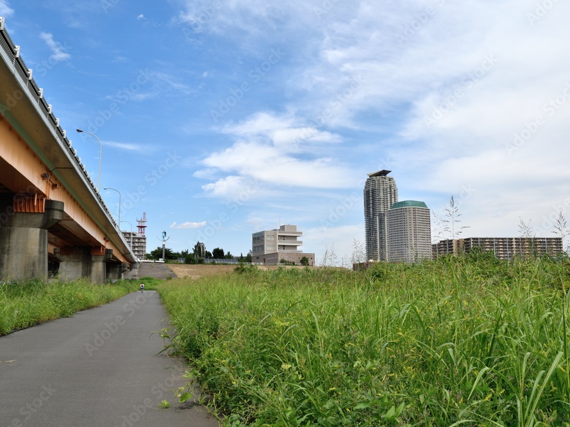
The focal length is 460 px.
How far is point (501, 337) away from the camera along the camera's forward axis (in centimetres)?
363

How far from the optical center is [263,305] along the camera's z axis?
24.3 ft

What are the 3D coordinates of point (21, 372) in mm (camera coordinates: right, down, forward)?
(-3887, 2346, 6759)

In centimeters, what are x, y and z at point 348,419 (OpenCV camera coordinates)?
(42, 137, 304)

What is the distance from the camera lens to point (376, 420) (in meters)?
2.98

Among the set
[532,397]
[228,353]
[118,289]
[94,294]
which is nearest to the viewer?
[532,397]

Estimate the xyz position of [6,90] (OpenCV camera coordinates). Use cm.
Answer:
(-871, -384, 1431)

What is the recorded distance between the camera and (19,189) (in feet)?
69.1

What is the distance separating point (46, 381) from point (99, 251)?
137 ft

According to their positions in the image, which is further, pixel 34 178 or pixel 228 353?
pixel 34 178

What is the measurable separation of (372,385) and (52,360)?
6562mm

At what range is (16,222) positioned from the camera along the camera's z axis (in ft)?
72.3

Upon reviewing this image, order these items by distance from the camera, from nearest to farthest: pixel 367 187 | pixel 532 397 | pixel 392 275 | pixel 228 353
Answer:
pixel 532 397
pixel 228 353
pixel 392 275
pixel 367 187

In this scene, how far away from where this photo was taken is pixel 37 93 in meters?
16.2

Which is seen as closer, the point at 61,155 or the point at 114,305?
the point at 61,155

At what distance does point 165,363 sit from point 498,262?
21.6ft

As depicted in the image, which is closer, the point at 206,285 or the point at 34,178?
the point at 206,285

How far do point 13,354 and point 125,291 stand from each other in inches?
1533

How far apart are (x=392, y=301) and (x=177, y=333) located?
5385 millimetres

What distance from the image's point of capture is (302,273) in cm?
1337

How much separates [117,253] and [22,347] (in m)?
47.3

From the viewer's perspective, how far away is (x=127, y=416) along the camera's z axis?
475 centimetres

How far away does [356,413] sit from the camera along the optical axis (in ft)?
10.1
